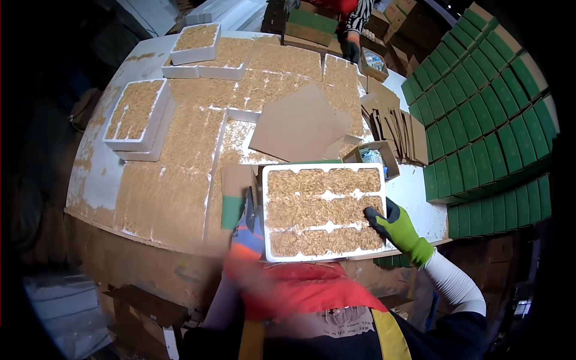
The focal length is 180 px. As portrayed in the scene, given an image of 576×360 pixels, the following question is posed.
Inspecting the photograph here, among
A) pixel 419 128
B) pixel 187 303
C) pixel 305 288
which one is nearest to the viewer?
pixel 305 288

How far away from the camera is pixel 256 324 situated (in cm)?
18.2

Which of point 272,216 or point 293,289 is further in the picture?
point 272,216

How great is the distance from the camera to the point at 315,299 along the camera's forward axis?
208 millimetres

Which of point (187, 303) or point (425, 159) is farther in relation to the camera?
point (187, 303)

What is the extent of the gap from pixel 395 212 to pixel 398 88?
1.077 metres

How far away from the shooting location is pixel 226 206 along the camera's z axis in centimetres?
52.6

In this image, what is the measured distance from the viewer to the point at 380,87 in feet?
2.938

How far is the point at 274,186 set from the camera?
0.340 m

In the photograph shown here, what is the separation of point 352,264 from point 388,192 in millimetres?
896

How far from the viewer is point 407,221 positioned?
0.292 m

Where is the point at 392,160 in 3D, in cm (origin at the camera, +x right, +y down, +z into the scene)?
(42.0, -7.7, 62.1)

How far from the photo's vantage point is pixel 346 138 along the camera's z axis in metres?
0.733

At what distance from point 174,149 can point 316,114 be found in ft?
1.694

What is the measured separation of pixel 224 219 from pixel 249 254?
0.227m

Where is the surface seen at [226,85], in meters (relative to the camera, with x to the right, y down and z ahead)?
(-0.225, -0.372, 0.628)

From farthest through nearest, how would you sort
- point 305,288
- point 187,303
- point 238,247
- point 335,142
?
point 187,303
point 335,142
point 238,247
point 305,288

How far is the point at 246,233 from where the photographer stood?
1.078ft

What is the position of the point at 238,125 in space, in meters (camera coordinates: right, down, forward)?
(-0.174, -0.210, 0.671)

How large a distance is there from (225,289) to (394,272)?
1665mm

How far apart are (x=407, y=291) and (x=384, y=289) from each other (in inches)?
13.73

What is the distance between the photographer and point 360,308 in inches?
7.04

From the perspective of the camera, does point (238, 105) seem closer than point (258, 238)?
No
